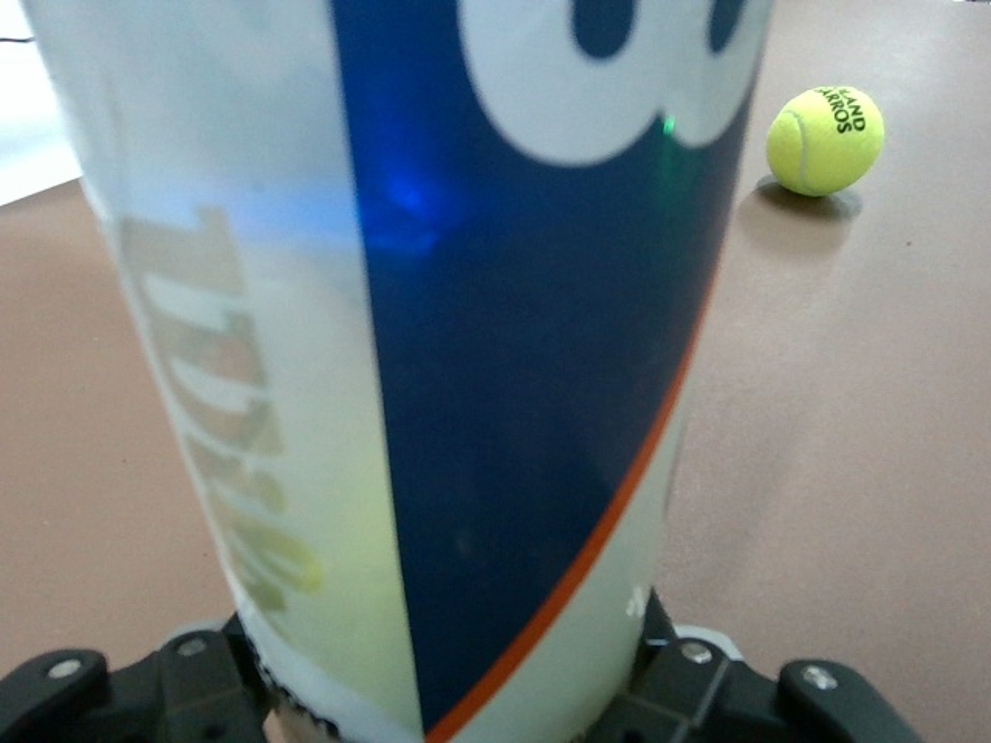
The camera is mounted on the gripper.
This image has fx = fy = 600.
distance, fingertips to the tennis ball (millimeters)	357
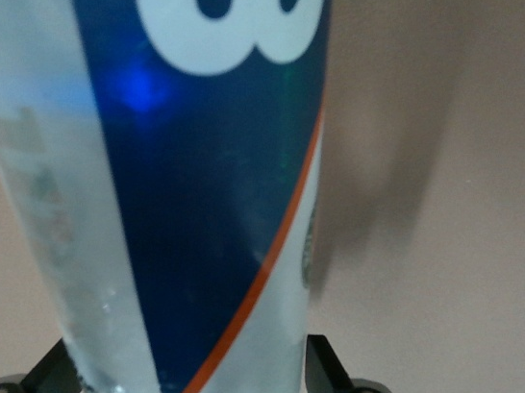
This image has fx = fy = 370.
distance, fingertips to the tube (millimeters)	135
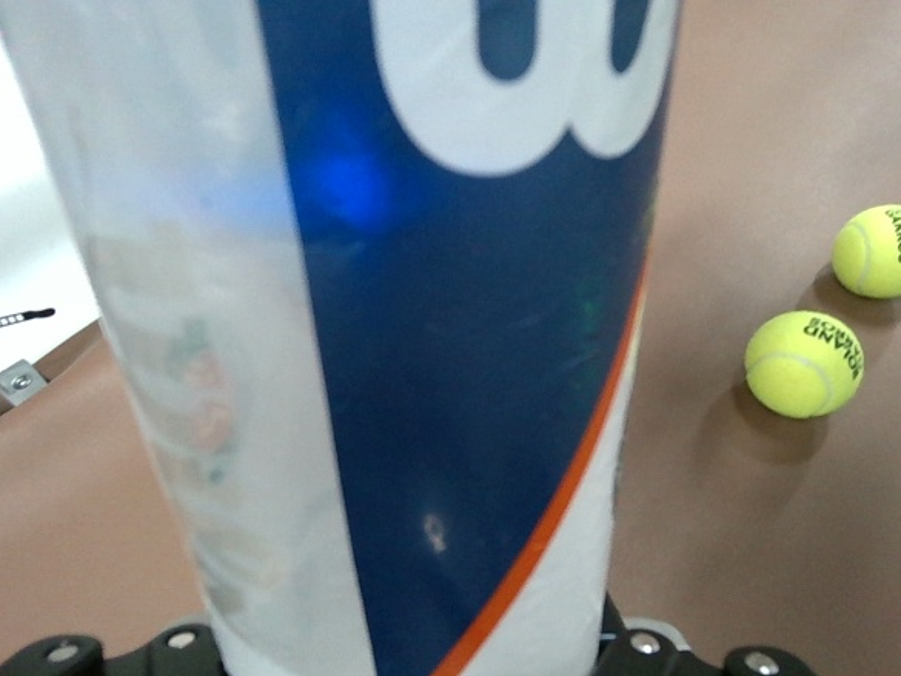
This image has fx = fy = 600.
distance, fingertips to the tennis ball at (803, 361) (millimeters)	297
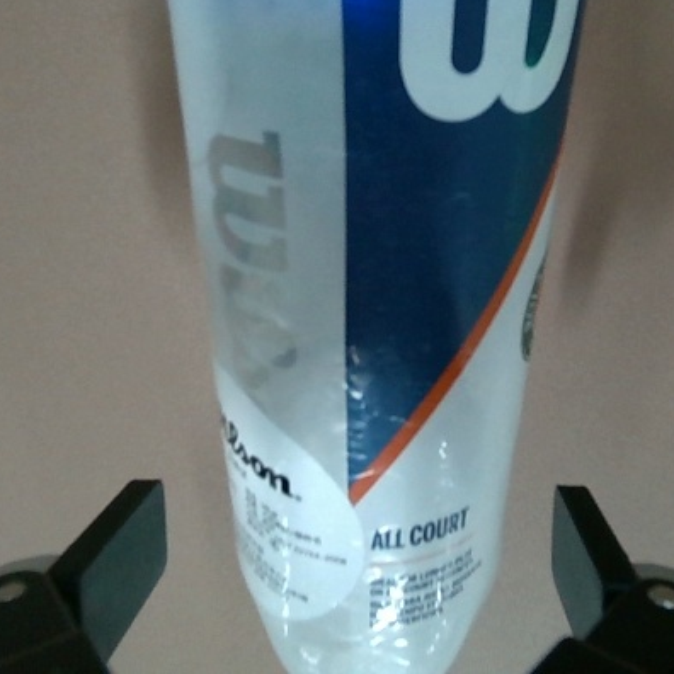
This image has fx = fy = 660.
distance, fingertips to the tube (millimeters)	123
